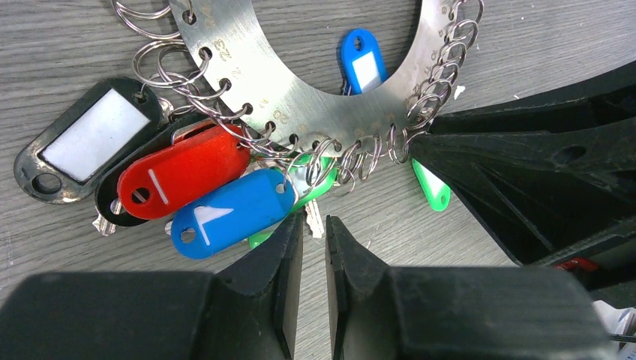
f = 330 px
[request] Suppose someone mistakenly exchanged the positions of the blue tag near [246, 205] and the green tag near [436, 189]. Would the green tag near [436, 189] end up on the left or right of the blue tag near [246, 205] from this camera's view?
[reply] left
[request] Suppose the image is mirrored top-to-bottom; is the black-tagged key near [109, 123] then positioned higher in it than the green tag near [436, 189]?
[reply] no
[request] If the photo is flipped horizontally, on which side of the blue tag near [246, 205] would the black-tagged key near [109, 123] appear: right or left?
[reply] right
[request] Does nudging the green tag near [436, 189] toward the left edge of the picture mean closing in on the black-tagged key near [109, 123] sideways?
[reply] yes
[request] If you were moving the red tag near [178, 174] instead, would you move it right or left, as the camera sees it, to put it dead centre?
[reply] right
